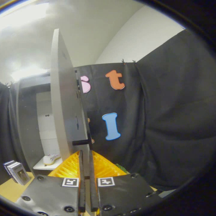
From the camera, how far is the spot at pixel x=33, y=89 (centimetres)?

50.5 centimetres

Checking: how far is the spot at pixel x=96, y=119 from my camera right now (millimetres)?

1008 millimetres

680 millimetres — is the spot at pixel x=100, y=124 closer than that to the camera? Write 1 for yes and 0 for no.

0

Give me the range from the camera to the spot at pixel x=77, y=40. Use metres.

1.613 metres

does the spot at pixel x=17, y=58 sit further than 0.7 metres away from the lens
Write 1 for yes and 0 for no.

1

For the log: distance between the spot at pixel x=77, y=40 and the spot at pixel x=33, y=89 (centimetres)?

196.1 centimetres

